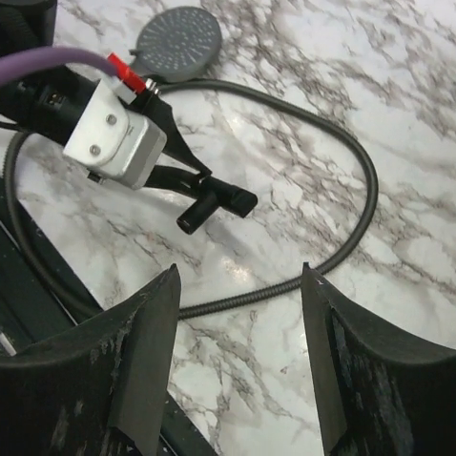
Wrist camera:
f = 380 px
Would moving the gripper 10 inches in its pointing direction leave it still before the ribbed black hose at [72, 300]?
no
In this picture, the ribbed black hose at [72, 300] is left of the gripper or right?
left
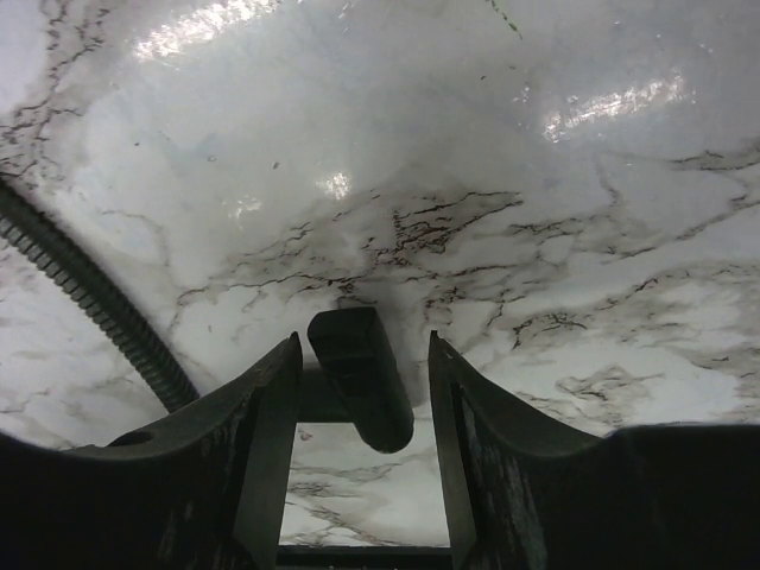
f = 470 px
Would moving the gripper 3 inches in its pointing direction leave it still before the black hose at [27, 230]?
no
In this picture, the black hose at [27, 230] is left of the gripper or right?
left
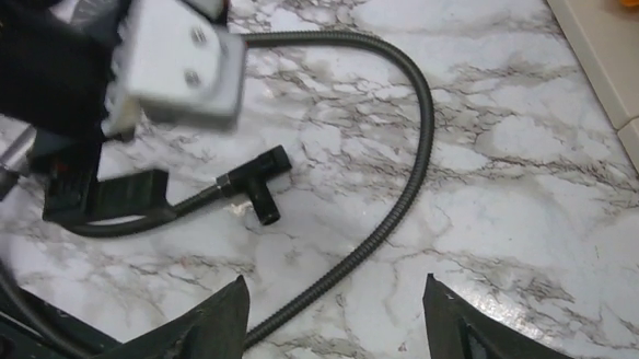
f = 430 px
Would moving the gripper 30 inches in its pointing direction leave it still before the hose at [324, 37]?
no
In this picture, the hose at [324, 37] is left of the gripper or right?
left
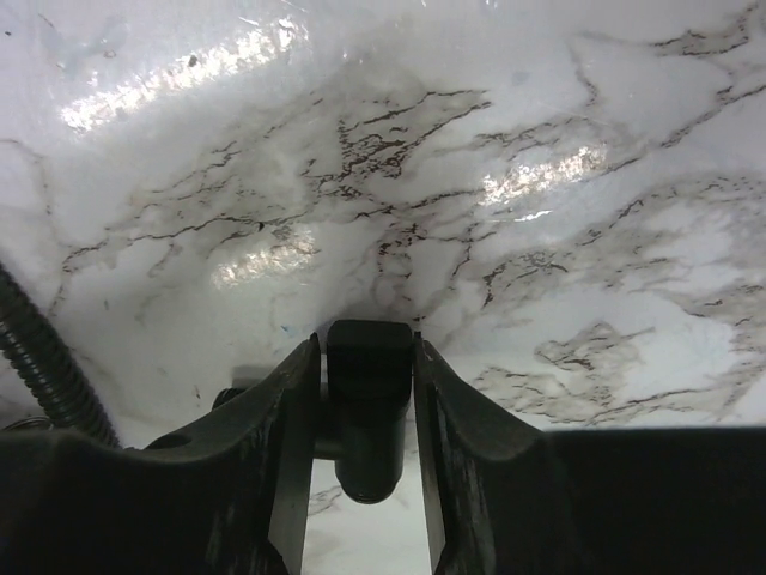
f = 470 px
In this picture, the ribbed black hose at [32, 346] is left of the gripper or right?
left
